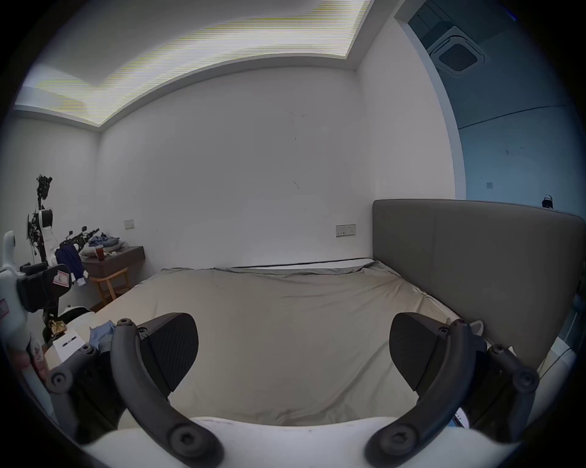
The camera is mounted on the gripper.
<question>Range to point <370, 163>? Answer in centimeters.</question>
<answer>132.8 centimeters</answer>
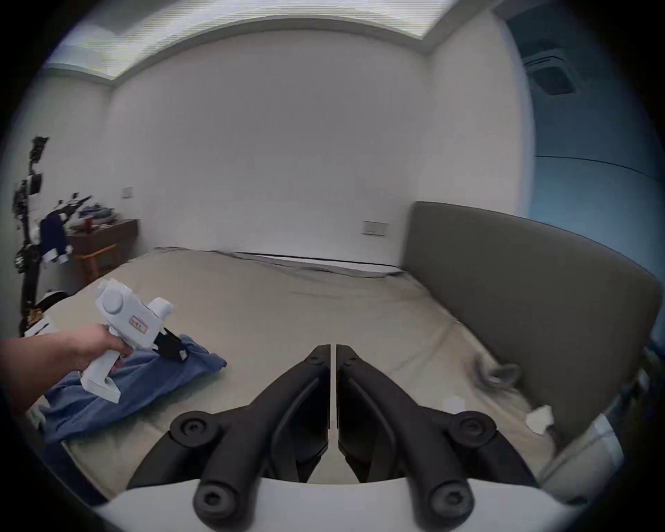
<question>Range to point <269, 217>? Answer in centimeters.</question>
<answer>128.4 centimeters</answer>
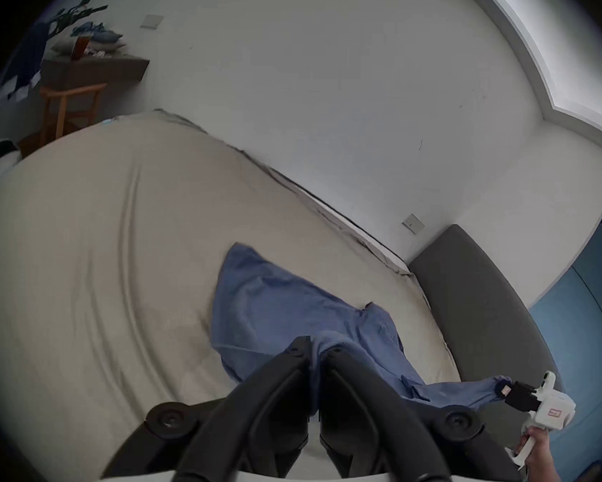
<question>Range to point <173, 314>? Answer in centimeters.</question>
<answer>29.5 centimeters</answer>
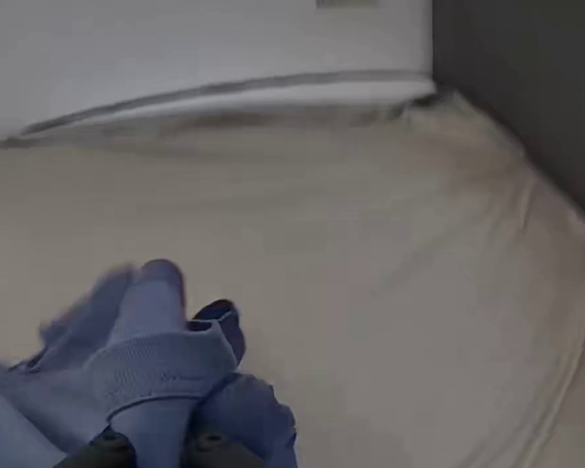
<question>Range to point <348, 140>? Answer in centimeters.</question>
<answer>74.9 centimeters</answer>
